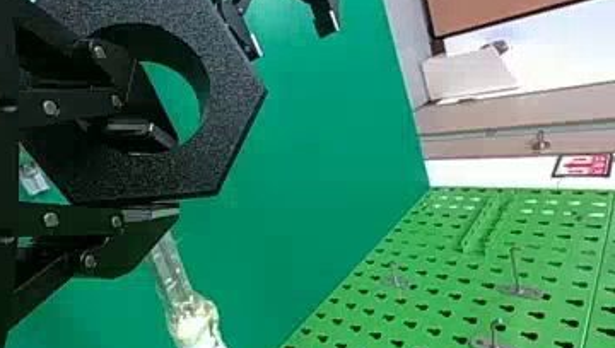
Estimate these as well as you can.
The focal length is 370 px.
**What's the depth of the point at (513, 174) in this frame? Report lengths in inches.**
about 52.2 in

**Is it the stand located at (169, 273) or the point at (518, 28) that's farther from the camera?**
the point at (518, 28)

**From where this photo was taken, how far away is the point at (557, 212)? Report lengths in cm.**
about 85.6 cm

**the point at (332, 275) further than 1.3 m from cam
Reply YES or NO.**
NO

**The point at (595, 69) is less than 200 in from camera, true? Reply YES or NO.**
YES

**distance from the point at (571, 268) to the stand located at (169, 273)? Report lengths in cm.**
about 73.7 cm

